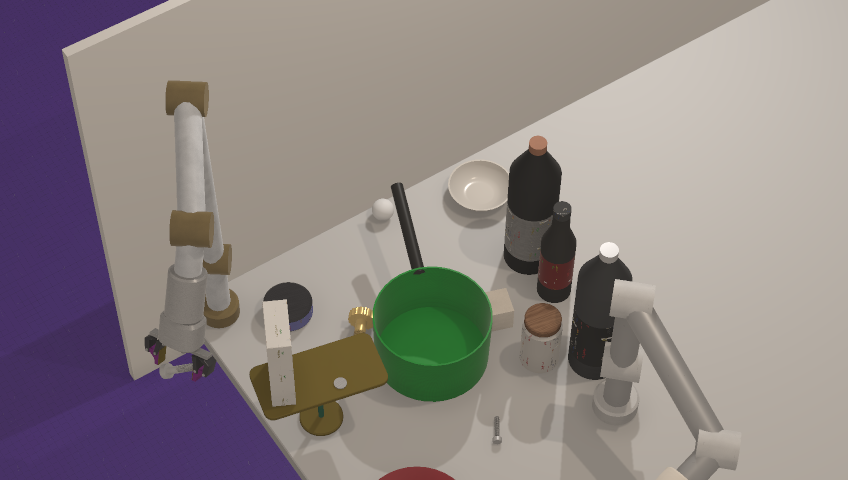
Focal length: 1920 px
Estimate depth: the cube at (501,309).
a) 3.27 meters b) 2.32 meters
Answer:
a
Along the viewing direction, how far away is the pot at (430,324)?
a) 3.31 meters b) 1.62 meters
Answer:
a
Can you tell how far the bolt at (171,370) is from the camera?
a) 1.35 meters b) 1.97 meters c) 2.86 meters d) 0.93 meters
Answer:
c
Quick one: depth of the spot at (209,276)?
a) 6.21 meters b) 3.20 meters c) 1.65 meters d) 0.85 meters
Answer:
b
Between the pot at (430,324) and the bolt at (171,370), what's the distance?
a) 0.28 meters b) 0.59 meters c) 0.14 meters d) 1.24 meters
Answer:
b
